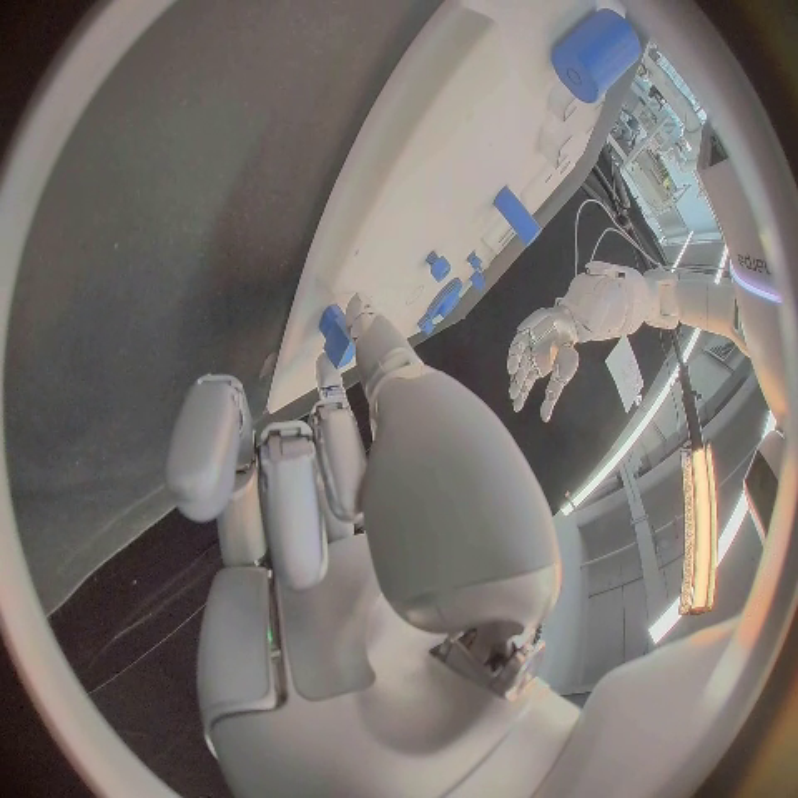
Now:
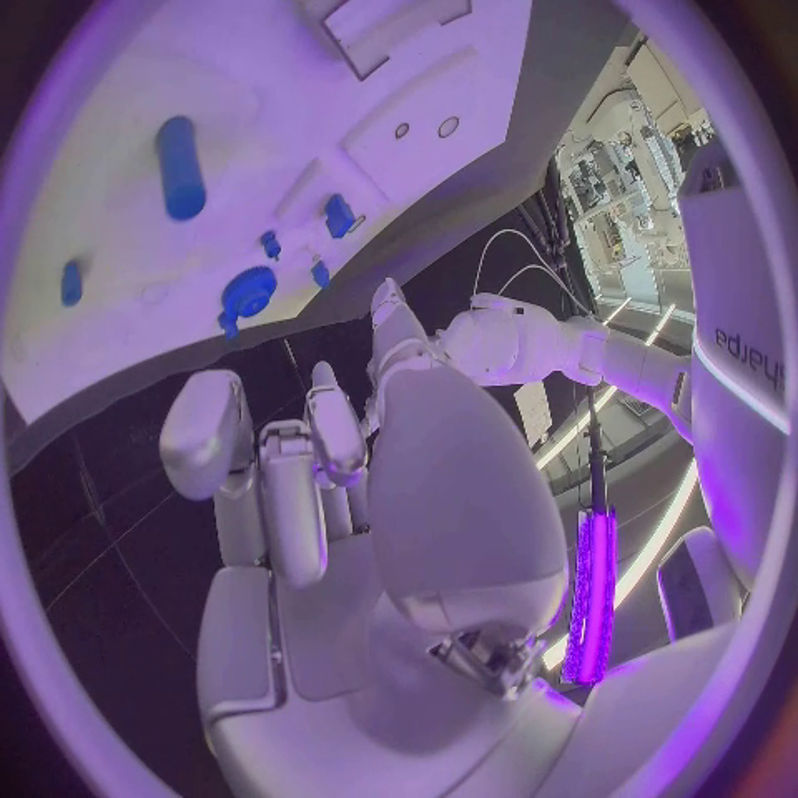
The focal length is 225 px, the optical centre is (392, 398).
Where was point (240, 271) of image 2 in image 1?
[447, 282]
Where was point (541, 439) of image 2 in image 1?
[635, 402]
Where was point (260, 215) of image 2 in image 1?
[476, 241]
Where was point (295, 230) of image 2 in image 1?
[480, 250]
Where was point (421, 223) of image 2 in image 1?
hidden
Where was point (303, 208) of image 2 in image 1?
[494, 235]
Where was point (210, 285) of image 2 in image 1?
[432, 292]
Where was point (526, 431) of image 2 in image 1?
[620, 396]
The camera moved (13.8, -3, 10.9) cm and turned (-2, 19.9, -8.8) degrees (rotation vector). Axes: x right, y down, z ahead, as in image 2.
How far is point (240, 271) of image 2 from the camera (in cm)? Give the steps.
Match in image 1: (447, 282)
Lens distortion: too large to triangulate
Depth by eye ≈ 17.2 cm
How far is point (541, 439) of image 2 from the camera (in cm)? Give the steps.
Match in image 1: (635, 402)
Lens distortion: too large to triangulate
Depth by eye ≈ 118.1 cm
